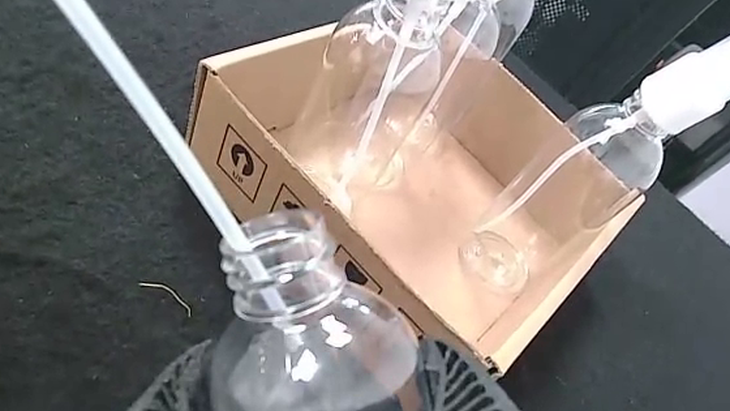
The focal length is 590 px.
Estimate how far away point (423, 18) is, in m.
0.19
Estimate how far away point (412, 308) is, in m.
0.20
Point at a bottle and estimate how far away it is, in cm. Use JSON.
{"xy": [512, 247], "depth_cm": 30.2}
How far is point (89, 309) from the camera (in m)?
0.21
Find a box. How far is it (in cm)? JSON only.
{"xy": [400, 240], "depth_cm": 27.8}
